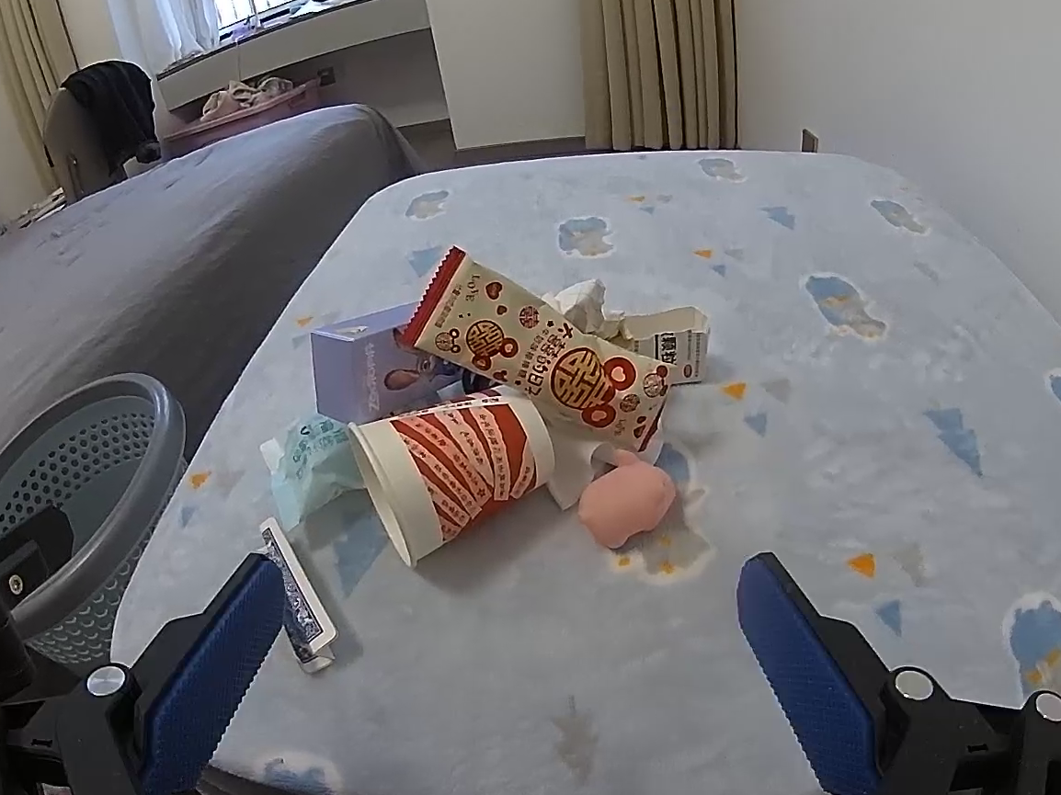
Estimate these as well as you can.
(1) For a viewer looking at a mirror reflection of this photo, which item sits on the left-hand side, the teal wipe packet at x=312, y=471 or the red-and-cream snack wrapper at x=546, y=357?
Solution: the red-and-cream snack wrapper
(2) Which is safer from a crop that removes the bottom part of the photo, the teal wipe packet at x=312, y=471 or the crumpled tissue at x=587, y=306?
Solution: the crumpled tissue
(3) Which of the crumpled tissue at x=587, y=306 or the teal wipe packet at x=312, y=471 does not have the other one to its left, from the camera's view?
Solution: the teal wipe packet
